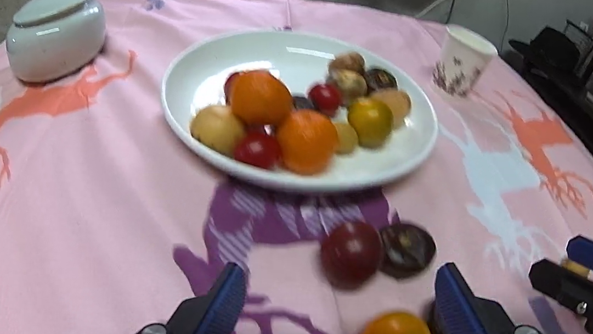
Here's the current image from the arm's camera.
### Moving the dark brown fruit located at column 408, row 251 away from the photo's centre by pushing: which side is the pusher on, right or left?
Left.

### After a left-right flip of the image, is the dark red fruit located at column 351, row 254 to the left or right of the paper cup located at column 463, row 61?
Right.

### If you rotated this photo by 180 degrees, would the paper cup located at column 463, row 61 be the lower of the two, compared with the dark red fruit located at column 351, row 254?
Yes.

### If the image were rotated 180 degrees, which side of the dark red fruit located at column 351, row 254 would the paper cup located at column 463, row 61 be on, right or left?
Left.

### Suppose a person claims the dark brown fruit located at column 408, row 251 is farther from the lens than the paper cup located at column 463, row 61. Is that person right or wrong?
Wrong.

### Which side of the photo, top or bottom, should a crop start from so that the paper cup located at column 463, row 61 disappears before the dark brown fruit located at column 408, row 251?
Top.

